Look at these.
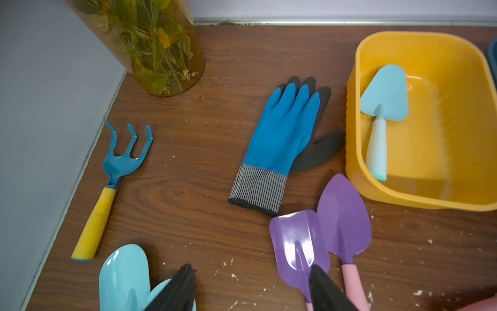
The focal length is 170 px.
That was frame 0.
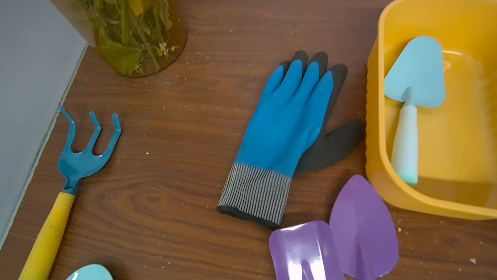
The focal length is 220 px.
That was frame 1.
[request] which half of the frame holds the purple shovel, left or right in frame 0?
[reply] right
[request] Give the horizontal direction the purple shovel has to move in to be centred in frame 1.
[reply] left
